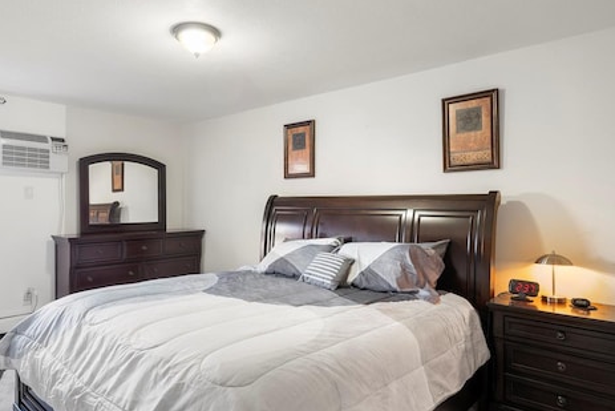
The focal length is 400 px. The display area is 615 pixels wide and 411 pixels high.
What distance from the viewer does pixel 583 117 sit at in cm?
269

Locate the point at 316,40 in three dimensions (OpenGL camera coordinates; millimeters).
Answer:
(50, 1077, -2660)

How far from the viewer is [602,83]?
8.66 feet

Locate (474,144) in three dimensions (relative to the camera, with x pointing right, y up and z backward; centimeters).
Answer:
(119, 44, -306)

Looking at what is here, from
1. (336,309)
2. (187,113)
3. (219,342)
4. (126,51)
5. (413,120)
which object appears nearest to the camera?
(219,342)

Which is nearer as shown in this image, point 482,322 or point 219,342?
point 219,342

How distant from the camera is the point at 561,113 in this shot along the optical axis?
2.76m

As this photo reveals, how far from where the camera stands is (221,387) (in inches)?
49.8

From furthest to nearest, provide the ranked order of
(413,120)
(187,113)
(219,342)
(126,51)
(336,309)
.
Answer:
1. (187,113)
2. (413,120)
3. (126,51)
4. (336,309)
5. (219,342)

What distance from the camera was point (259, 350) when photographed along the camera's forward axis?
1.49m

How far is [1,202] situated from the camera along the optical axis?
3.63m

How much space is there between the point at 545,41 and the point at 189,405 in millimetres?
2980

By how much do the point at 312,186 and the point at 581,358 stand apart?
2390 millimetres

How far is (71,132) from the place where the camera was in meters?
4.14

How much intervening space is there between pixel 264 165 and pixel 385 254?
6.67 feet

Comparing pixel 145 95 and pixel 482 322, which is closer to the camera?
pixel 482 322

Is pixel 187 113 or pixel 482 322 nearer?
pixel 482 322

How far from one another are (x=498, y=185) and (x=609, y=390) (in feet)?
4.37

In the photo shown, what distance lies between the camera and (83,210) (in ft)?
13.8

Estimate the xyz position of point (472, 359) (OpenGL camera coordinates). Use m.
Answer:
(0.91, -0.86, -2.37)

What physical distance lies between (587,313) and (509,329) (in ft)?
1.28

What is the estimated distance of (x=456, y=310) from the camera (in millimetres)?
2432

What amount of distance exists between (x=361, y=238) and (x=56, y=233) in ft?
10.4
